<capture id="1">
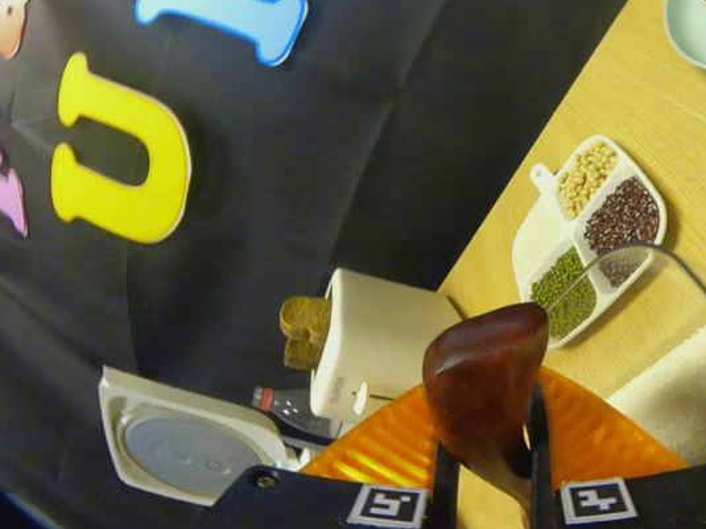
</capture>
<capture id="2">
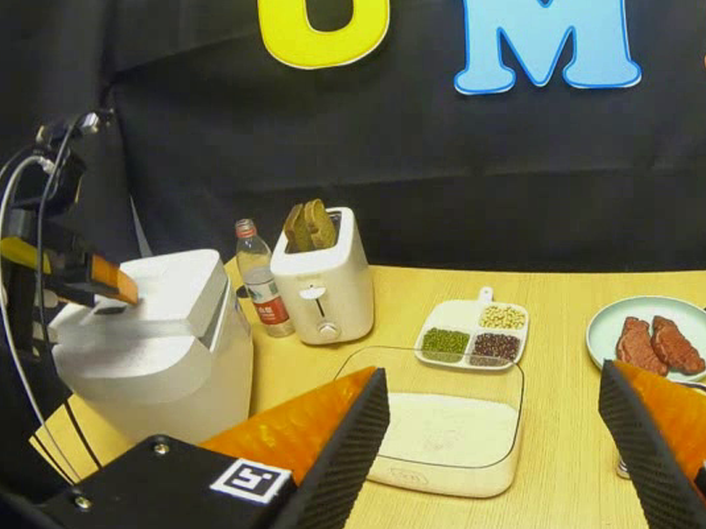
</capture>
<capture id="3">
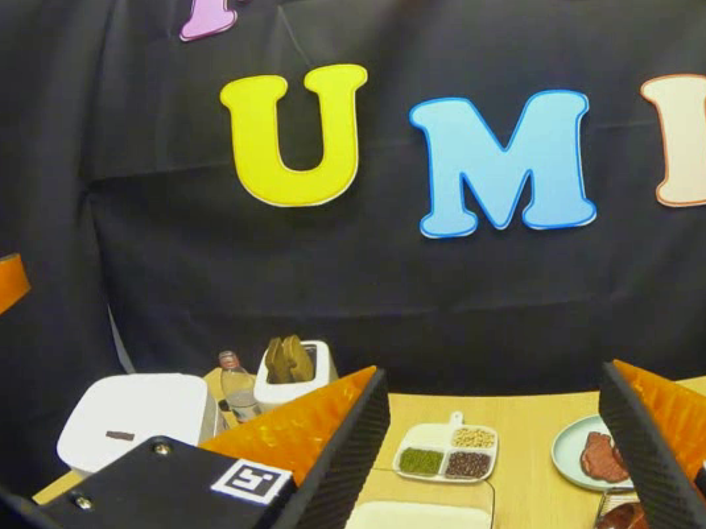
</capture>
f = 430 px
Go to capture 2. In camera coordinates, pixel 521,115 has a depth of 66.5 cm.
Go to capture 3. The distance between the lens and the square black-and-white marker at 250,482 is 8.0 cm.
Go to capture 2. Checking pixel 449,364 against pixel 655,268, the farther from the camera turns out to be pixel 655,268.
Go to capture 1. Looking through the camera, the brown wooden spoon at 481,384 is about 8.8 cm away.
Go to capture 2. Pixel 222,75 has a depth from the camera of 84.4 cm.
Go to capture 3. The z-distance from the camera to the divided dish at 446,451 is 61.2 cm.
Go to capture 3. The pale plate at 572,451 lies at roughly 53.4 cm from the camera.
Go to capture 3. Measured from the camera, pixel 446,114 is 75.2 cm away.
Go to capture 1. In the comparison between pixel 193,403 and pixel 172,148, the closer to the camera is pixel 193,403.
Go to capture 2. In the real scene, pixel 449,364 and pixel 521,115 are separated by 50.0 cm, point to point.
